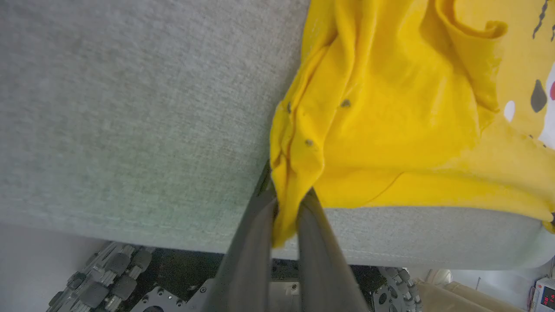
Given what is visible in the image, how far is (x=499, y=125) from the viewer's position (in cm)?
14.0

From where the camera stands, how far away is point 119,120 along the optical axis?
0.074m

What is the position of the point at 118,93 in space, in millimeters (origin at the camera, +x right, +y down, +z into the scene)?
(-54, -19, 71)

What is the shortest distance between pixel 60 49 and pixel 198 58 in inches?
1.61

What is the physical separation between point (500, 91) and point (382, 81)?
0.095m

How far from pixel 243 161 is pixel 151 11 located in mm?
65

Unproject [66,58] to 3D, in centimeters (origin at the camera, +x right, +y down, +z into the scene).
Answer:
(-6.5, -2.8, 6.3)

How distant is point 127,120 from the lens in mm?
75

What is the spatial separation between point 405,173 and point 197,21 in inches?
5.25

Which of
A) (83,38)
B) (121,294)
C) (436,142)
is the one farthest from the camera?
(121,294)

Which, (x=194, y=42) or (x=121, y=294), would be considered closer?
(x=194, y=42)

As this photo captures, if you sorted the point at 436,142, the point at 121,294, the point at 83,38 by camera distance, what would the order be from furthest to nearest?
1. the point at 121,294
2. the point at 436,142
3. the point at 83,38

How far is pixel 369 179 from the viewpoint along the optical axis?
0.393 ft

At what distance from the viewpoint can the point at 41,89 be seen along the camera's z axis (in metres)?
0.062

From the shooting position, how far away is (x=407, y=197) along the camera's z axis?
132 mm

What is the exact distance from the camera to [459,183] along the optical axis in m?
0.143

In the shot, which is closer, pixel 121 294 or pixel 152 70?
pixel 152 70

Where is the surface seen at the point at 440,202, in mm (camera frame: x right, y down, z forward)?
(114, 38, 144)

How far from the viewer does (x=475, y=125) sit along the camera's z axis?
0.427ft

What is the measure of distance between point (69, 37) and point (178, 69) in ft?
0.105

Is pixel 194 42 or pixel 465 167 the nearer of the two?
pixel 194 42

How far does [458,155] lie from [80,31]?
7.53 inches

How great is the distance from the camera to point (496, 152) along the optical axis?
143mm
